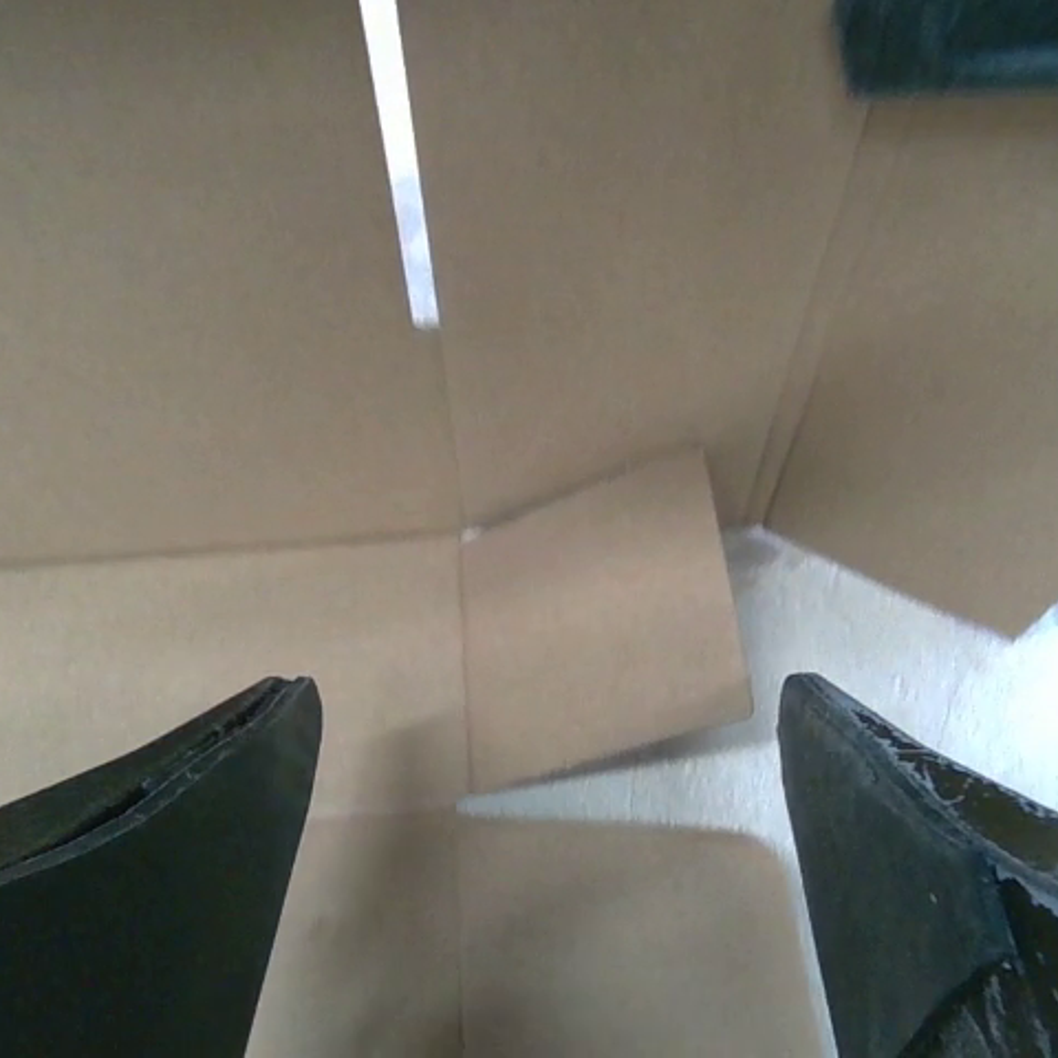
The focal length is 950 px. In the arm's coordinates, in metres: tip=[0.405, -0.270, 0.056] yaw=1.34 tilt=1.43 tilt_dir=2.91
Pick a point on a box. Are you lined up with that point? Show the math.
Box: pixel (82, 468)
Where the gripper would land if lowered straight down: (547, 782)
Error right in the image ~ -0.086 m
Error up in the image ~ 0.043 m
Image right, in the arm's axes = (cos(yaw), sin(yaw)) = (cos(1.34), sin(1.34)) = (0.229, 0.973)
Image up, in the arm's axes = (-sin(yaw), cos(yaw)) = (-0.973, 0.229)
Move = error right * image right + error up * image up = -0.086 * (0.229, 0.973) + 0.043 * (-0.973, 0.229) = (-0.062, -0.074) m
Target = tip + move = (0.405, -0.270) + (-0.062, -0.074) = (0.343, -0.344) m
Distance to move = sqrt((-0.062)**2 + (-0.074)**2) = 0.097 m
Lined up (within 0.02 m)? 0.097 >= 0.02, so no
